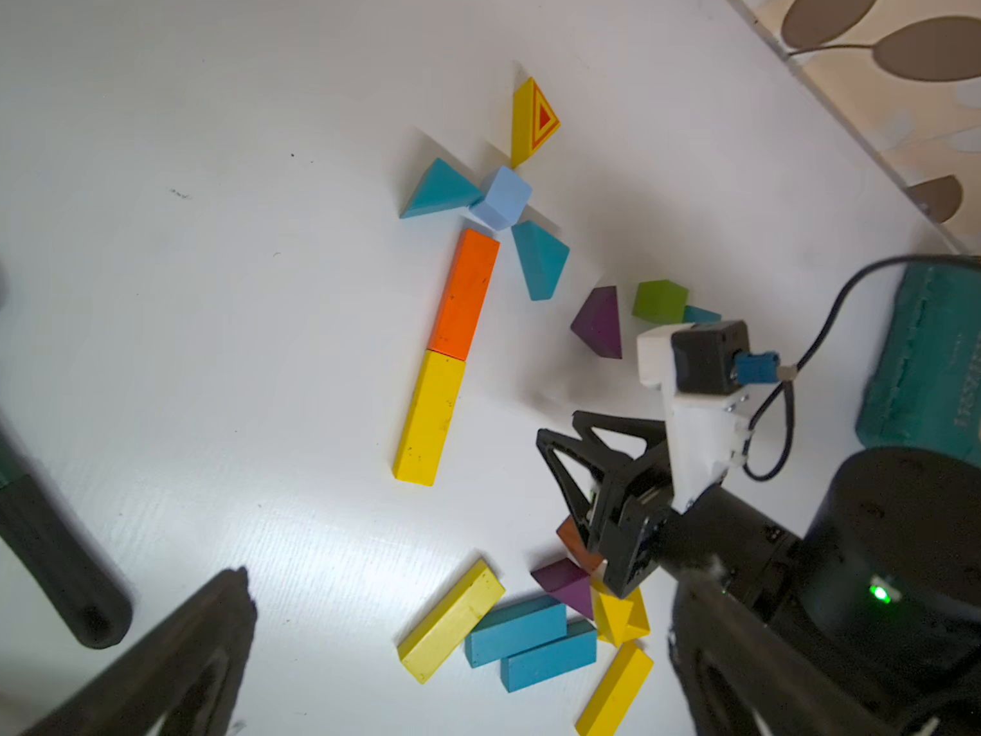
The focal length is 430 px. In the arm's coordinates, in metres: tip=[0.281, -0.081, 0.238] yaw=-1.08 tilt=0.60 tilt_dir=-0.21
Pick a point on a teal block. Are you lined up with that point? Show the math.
Teal block: at (517, 627)
Where the gripper would land if lowered vertically: (333, 418)
Gap right in the image ≈ 0.140 m
Gap up in the image ≈ -0.168 m
Image right, in the arm's axes = (cos(yaw), sin(yaw)) = (cos(-1.08), sin(-1.08)) = (0.471, -0.882)
Image up, in the arm's axes = (-sin(yaw), cos(yaw)) = (0.882, 0.471)
Move = gap right × image right + gap up × image up = 0.140 × (0.471, -0.882) + (-0.168) × (0.882, 0.471) = (-0.082, -0.203) m
Target = tip + move = (0.281, -0.081) + (-0.082, -0.203) = (0.199, -0.284) m
Distance to move = √((-0.082)² + (-0.203)²) = 0.219 m
Lined up (within 0.02 m)? 0.219 ≥ 0.02, so no
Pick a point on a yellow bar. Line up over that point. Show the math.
Yellow bar: at (474, 595)
Where the gripper would land if lowered vertically: (333, 418)
Gap right in the image ≈ 0.101 m
Gap up in the image ≈ -0.135 m
Image right, in the arm's axes = (cos(yaw), sin(yaw)) = (cos(-1.08), sin(-1.08)) = (0.471, -0.882)
Image up, in the arm's axes = (-sin(yaw), cos(yaw)) = (0.882, 0.471)
Move = gap right × image right + gap up × image up = 0.101 × (0.471, -0.882) + (-0.135) × (0.882, 0.471) = (-0.071, -0.153) m
Target = tip + move = (0.281, -0.081) + (-0.071, -0.153) = (0.210, -0.234) m
Distance to move = √((-0.071)² + (-0.153)²) = 0.169 m
Lined up already (within 0.02 m)? 0.169 ≥ 0.02, so no
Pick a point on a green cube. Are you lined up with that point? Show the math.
Green cube: at (658, 297)
Where the gripper would land if lowered vertically: (333, 418)
Gap right in the image ≈ 0.266 m
Gap up in the image ≈ 0.084 m
Image right, in the arm's axes = (cos(yaw), sin(yaw)) = (cos(-1.08), sin(-1.08)) = (0.471, -0.882)
Image up, in the arm's axes = (-sin(yaw), cos(yaw)) = (0.882, 0.471)
Move = gap right × image right + gap up × image up = 0.266 × (0.471, -0.882) + 0.084 × (0.882, 0.471) = (0.199, -0.195) m
Target = tip + move = (0.281, -0.081) + (0.199, -0.195) = (0.480, -0.276) m
Distance to move = √(0.199² + (-0.195)²) = 0.279 m
Lined up (within 0.02 m)? 0.279 ≥ 0.02, so no
